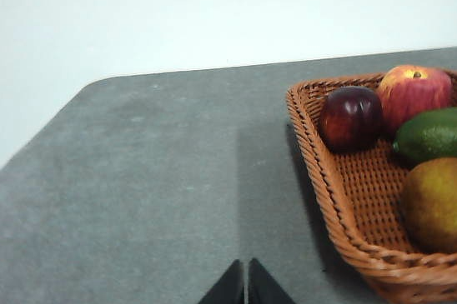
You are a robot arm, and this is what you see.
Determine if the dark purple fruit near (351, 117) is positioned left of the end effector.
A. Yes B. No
B. No
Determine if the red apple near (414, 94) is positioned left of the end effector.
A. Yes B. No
B. No
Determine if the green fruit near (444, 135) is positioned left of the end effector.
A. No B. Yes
A. No
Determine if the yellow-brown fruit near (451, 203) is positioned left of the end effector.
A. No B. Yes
A. No
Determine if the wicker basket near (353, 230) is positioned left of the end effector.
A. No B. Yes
A. No
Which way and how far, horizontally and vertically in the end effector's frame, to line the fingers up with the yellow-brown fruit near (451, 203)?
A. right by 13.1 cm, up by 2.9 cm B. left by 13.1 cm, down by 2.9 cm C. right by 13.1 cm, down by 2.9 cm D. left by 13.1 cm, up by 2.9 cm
C. right by 13.1 cm, down by 2.9 cm
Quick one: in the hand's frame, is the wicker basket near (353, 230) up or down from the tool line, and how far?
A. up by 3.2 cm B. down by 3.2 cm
B. down by 3.2 cm
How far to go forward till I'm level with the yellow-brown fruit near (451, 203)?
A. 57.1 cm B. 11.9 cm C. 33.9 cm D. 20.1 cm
B. 11.9 cm
